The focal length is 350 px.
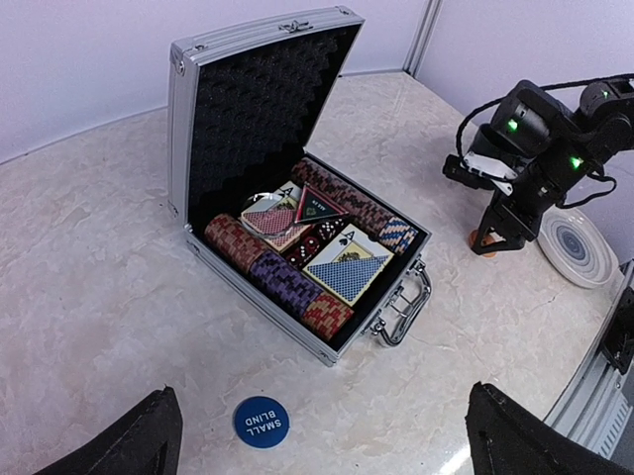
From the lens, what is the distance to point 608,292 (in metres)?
0.459

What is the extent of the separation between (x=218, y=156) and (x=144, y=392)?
23.5 centimetres

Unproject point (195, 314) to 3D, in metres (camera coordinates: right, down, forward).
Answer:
(-0.124, 0.077, 0.334)

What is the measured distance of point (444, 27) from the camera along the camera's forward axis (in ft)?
2.401

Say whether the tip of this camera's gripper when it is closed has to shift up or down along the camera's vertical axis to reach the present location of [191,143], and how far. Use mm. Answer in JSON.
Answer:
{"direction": "up", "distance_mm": 123}

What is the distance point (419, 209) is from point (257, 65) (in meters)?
0.316

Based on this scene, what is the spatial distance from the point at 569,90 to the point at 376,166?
1.523 feet

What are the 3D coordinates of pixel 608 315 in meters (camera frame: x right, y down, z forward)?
(0.478, 0.127, 0.428)

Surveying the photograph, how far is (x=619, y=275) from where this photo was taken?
0.493m

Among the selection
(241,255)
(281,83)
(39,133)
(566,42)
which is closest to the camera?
(281,83)

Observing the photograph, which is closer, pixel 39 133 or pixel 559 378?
pixel 559 378

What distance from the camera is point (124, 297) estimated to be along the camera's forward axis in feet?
1.076

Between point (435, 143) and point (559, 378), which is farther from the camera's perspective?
point (435, 143)

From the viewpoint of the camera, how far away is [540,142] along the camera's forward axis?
12.05 inches

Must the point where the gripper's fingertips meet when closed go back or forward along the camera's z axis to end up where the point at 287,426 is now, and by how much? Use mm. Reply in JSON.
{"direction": "forward", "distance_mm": 187}

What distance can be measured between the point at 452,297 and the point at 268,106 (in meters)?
0.302

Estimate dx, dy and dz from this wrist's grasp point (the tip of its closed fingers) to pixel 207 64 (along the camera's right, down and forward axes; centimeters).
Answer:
(-7.4, -16.5, 11.0)

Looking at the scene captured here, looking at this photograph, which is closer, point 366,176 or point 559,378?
point 559,378

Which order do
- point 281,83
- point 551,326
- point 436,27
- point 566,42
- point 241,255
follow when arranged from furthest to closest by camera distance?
point 436,27 > point 566,42 > point 551,326 > point 241,255 > point 281,83

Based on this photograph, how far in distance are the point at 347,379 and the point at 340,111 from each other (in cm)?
47.9

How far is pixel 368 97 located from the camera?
67.7 cm

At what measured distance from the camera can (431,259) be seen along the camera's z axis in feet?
1.418

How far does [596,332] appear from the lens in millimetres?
402

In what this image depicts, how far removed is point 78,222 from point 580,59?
89.5 centimetres

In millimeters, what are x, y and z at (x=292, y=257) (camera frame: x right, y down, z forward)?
(-27, 21, 373)

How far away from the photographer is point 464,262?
44.0cm

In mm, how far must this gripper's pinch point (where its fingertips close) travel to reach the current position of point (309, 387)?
233
